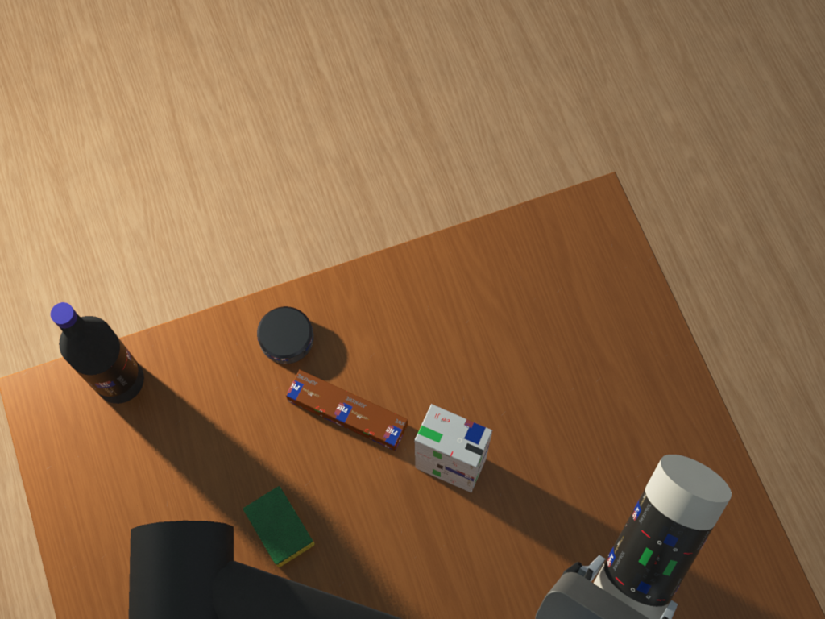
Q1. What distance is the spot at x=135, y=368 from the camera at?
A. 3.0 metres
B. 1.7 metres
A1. B. 1.7 metres

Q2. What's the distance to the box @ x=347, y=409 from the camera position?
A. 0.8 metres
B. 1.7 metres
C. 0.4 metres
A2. B. 1.7 metres

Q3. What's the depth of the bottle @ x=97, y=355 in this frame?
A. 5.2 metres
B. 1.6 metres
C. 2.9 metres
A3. B. 1.6 metres

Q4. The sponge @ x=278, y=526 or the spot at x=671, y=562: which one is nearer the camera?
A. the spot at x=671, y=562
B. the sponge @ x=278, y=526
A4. A. the spot at x=671, y=562

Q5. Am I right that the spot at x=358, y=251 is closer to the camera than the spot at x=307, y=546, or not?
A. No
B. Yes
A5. A. No

